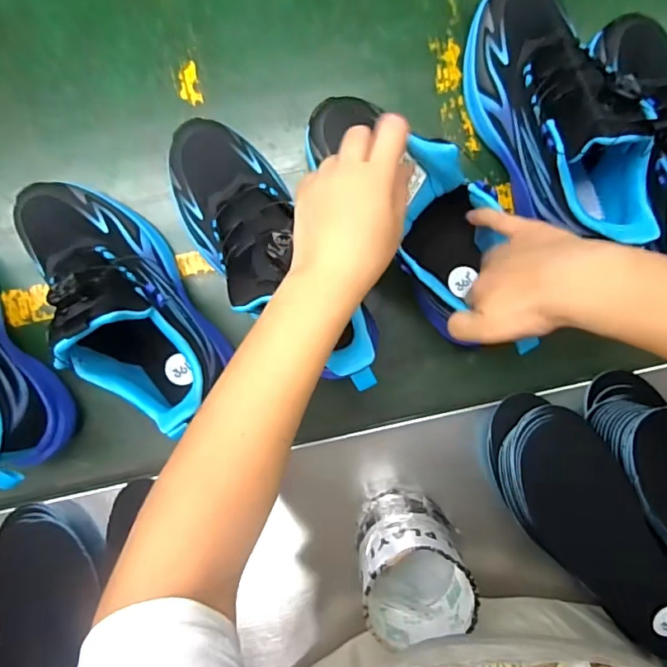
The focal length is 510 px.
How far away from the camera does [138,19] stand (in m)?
0.47

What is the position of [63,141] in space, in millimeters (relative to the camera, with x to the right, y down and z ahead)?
(-239, -167, 472)

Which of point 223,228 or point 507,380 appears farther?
point 507,380

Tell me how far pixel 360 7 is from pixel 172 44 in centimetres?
17.0

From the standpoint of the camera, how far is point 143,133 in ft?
1.55

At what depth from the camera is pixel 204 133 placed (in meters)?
0.42

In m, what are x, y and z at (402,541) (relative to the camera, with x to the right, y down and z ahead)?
(0.052, 0.156, 0.365)

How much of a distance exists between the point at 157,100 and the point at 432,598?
1.613ft

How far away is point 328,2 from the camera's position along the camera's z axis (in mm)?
475

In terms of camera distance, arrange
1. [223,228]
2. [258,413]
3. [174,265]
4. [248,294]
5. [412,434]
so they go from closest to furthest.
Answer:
[258,413], [248,294], [223,228], [174,265], [412,434]

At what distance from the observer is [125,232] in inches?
16.93

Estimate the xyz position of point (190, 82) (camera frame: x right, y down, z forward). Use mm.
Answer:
(-126, -219, 471)

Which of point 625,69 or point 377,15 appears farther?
point 377,15

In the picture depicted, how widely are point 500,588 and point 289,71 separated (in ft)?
1.73

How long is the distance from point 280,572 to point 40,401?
10.94 inches

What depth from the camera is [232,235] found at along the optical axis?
39.0 cm

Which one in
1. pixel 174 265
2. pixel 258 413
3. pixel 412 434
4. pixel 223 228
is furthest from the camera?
pixel 412 434

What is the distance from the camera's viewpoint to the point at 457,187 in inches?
15.31

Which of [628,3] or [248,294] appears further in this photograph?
[628,3]

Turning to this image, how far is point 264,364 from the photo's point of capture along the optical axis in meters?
0.28

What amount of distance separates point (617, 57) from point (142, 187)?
419 mm

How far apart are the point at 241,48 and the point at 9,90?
0.21m

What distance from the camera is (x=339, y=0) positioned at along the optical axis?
0.48 m
